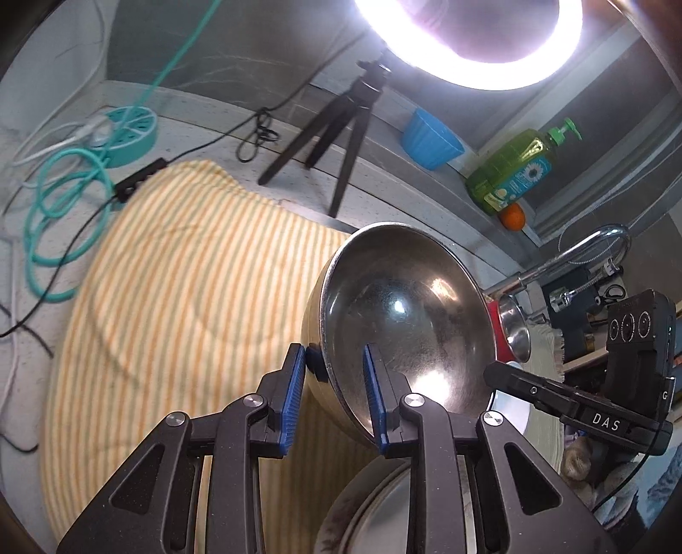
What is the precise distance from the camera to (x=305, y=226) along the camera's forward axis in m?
0.277

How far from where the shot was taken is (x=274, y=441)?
0.065m

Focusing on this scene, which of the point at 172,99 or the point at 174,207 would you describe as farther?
the point at 172,99

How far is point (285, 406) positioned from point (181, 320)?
13.9 centimetres

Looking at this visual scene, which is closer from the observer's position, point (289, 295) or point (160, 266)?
point (160, 266)

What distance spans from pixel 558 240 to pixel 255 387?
85.6 centimetres

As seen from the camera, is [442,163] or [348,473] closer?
[348,473]

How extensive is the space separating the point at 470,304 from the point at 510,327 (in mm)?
247

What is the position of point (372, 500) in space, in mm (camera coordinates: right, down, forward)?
(26, 152, 136)

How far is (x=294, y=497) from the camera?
0.149m

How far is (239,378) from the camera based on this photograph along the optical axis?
176 mm

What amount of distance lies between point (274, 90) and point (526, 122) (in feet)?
1.571

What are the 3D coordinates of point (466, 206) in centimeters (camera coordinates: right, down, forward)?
(24.4, -14.4, 43.5)

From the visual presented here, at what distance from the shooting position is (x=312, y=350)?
0.113 meters

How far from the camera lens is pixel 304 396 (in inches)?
7.56

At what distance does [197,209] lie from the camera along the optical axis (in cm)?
21.7

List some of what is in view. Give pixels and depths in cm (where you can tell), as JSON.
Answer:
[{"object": "teal cable", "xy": [59, 204]}, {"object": "steel bowl", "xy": [405, 315], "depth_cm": 17.9}]

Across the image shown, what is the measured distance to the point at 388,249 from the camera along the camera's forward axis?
0.169 meters
